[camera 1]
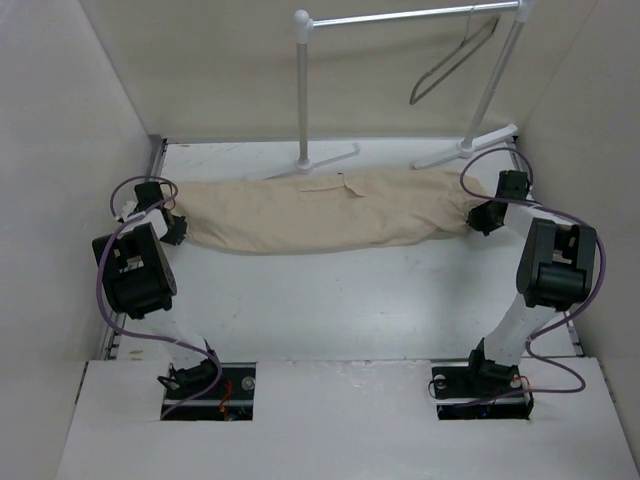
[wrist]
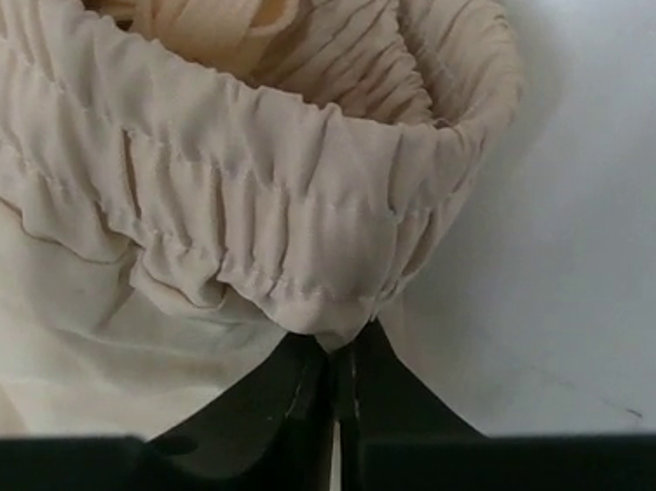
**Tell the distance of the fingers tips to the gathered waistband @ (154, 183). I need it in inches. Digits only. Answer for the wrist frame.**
2.1

